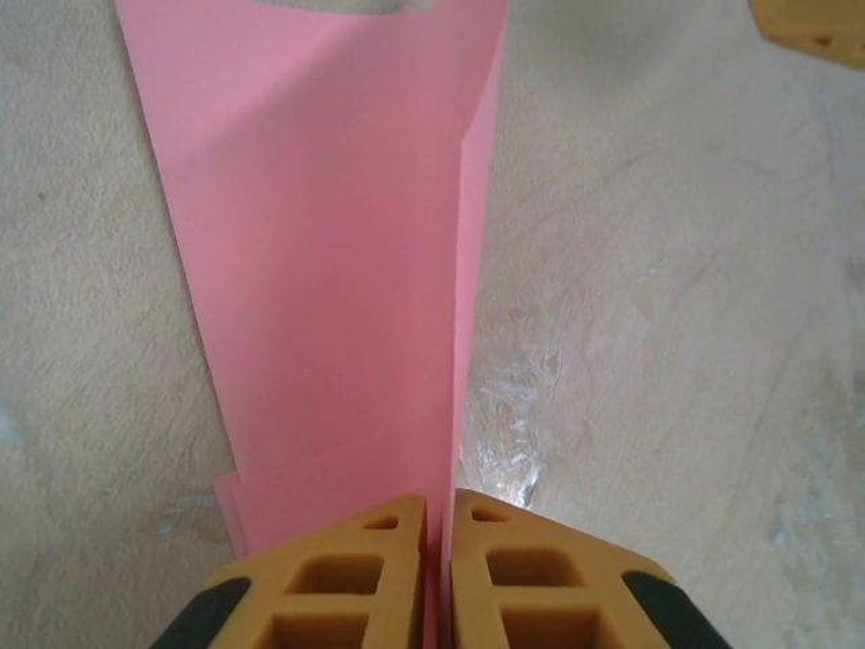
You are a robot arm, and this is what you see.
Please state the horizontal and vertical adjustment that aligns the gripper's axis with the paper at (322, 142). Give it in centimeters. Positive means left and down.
(2.5, -5.6)

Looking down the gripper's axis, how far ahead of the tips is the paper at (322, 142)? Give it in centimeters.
5.7

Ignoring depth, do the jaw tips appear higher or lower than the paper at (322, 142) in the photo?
lower

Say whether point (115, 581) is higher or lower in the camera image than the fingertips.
lower

